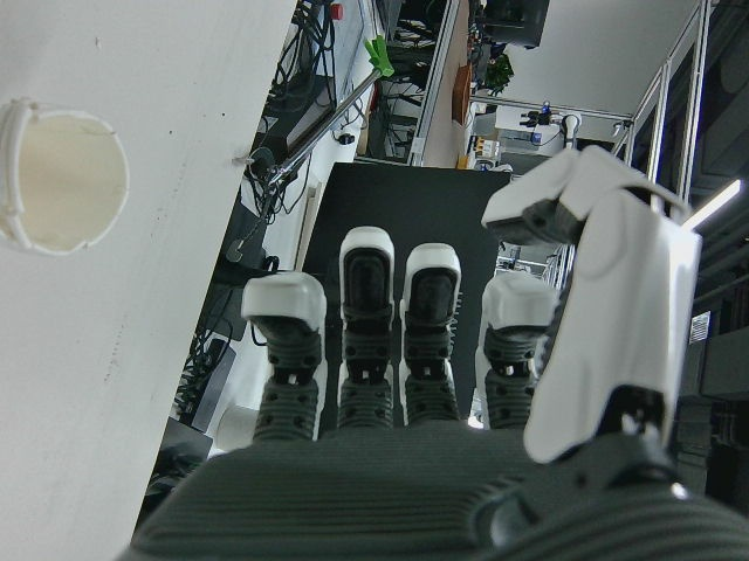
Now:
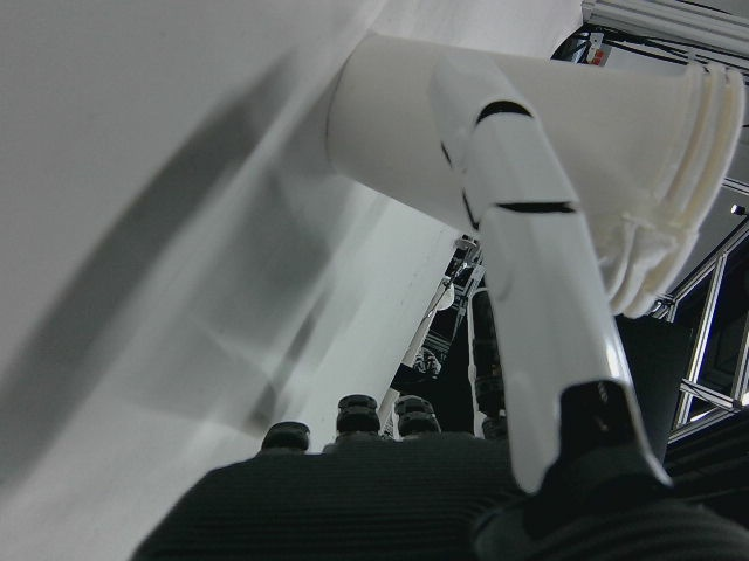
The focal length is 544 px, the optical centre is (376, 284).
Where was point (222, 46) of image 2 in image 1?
out of view
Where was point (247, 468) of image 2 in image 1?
on the gripper
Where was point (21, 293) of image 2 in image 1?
out of view
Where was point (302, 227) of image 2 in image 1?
out of view
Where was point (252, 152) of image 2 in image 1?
out of view
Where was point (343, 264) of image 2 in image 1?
out of view
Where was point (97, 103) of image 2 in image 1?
out of view
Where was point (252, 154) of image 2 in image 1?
out of view
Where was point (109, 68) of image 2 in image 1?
out of view
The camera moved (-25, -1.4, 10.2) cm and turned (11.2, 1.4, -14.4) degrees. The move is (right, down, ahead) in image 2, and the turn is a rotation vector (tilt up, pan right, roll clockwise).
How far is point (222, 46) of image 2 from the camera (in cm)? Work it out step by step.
In image 1: out of view, so can't triangulate
Estimated depth: about 12.4 cm
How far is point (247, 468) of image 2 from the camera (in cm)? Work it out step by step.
In image 1: it moves with the camera, so can't triangulate
Estimated depth: about 9.6 cm
